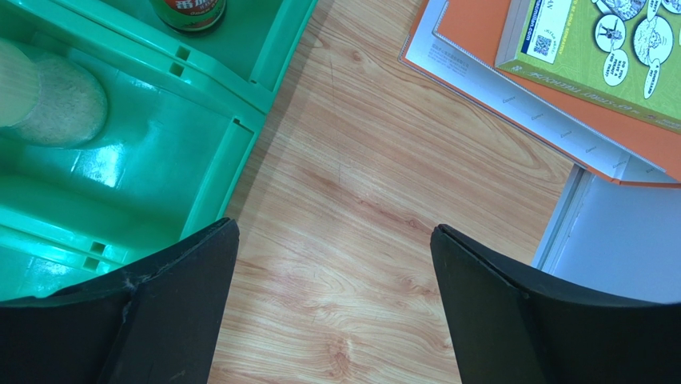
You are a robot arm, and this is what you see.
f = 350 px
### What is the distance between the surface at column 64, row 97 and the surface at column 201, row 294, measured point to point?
201 mm

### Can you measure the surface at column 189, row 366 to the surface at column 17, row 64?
173 mm

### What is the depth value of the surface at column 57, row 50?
241 mm

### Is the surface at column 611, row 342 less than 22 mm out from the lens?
nope

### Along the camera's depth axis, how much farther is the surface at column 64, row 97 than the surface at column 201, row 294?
115 mm

